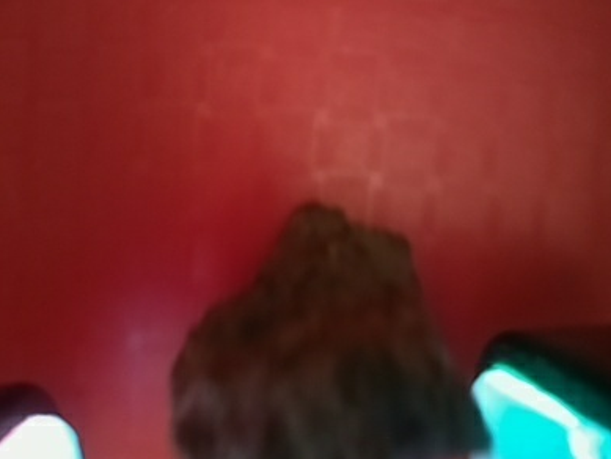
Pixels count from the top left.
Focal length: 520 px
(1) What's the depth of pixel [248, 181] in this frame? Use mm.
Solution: 88 millimeters from the camera.
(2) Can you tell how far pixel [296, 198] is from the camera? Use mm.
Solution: It's 89 millimeters away.
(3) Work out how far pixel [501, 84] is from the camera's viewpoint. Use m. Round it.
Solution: Approximately 0.09 meters.
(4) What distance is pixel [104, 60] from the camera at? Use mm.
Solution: About 85 millimeters.
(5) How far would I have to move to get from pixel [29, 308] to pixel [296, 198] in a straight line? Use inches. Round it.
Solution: Best guess: 2 inches.
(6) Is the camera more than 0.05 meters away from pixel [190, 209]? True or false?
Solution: true
